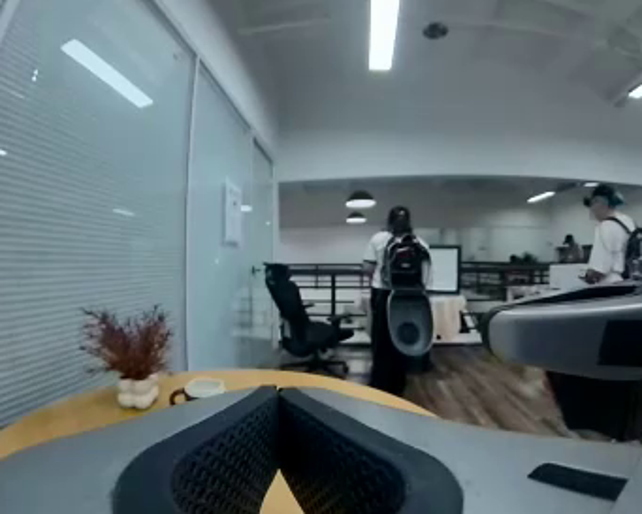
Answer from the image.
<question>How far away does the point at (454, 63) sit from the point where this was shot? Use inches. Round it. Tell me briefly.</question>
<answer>Looking through the camera, the point at (454, 63) is about 118 inches away.</answer>
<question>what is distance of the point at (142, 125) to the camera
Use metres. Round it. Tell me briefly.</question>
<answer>From the viewpoint of this photo, the point at (142, 125) is 0.97 metres away.</answer>
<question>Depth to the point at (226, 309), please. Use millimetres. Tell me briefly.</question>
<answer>The z-distance from the camera to the point at (226, 309) is 1889 millimetres.</answer>
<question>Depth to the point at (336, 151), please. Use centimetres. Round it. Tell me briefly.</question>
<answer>The point at (336, 151) lies at roughly 325 centimetres from the camera.</answer>
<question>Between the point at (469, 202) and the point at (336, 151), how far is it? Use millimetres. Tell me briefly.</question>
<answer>The point at (336, 151) and the point at (469, 202) sit about 2667 millimetres from each other.</answer>
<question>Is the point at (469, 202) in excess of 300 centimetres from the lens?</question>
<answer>yes</answer>
